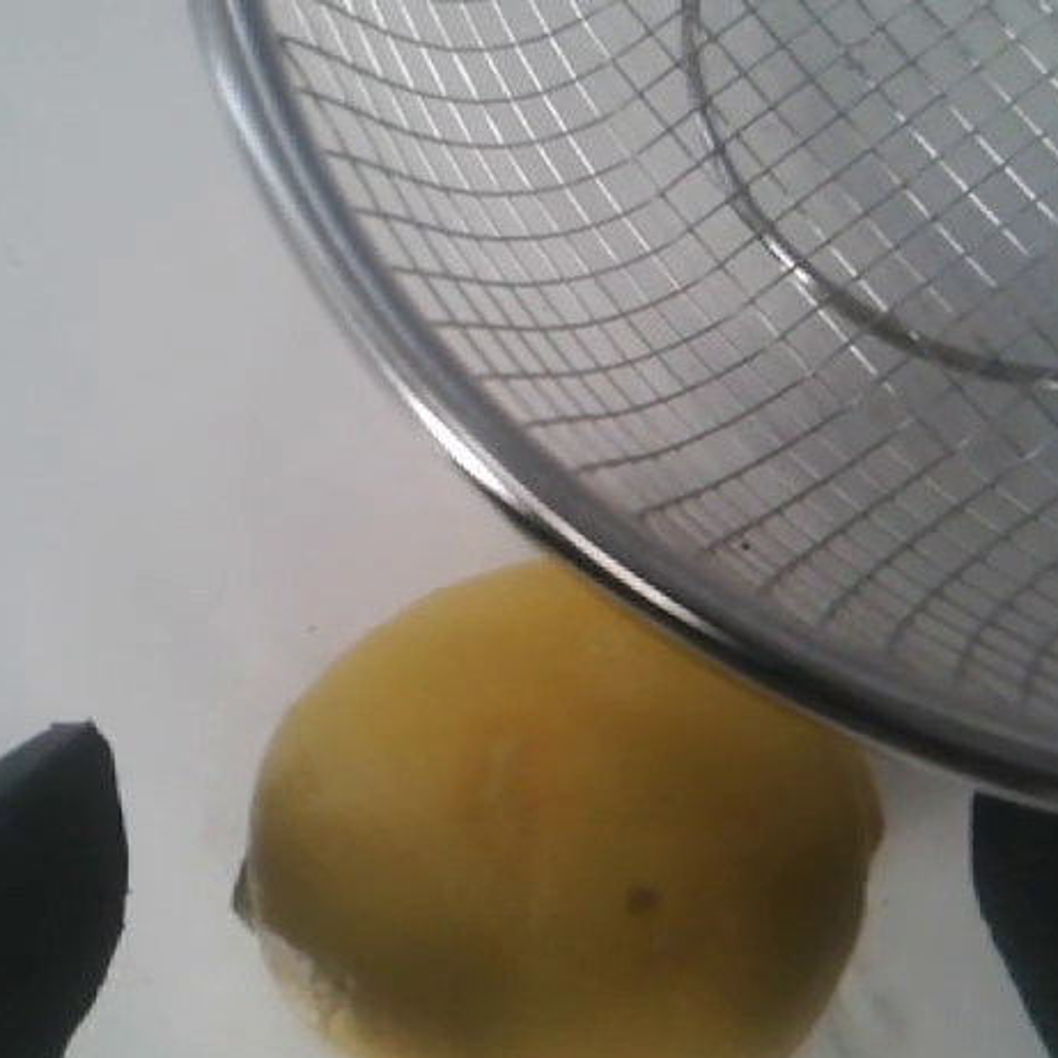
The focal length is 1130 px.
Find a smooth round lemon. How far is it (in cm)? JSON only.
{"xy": [556, 866], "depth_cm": 10.2}
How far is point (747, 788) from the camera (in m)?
0.104
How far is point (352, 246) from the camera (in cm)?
9.9
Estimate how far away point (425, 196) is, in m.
0.168
